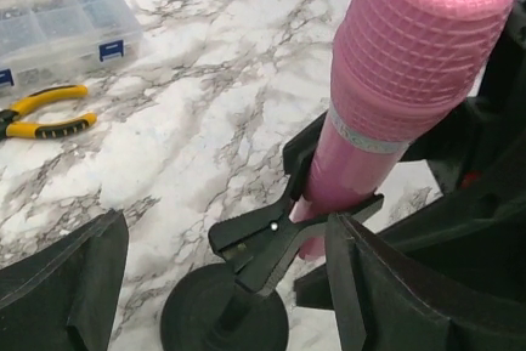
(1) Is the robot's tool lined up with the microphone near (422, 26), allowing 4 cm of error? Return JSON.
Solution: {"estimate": false}
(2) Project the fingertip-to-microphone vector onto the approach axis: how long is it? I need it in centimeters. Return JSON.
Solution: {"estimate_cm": 2.2}
